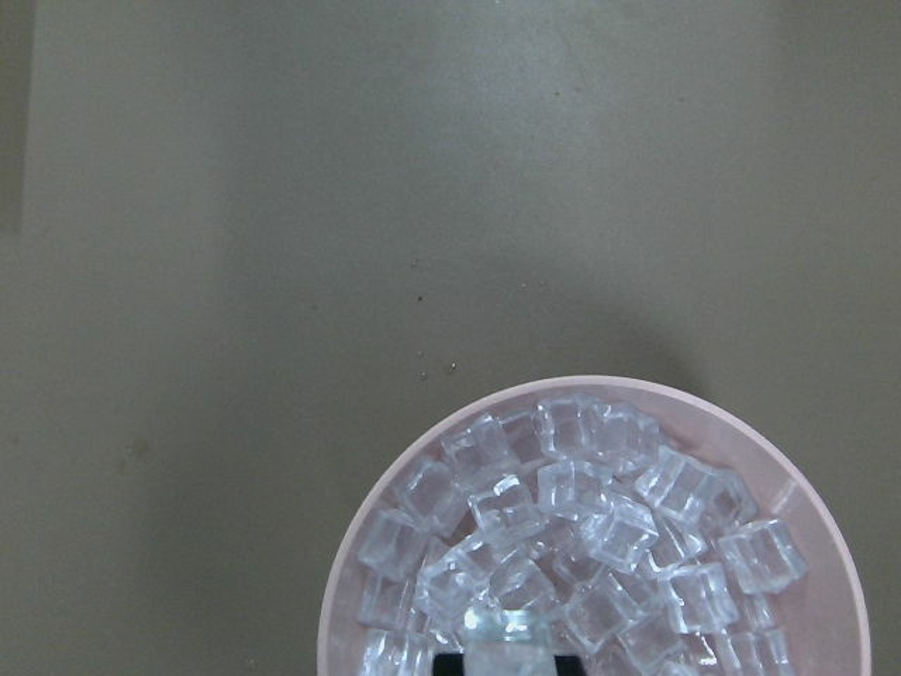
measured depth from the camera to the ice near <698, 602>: 27 centimetres
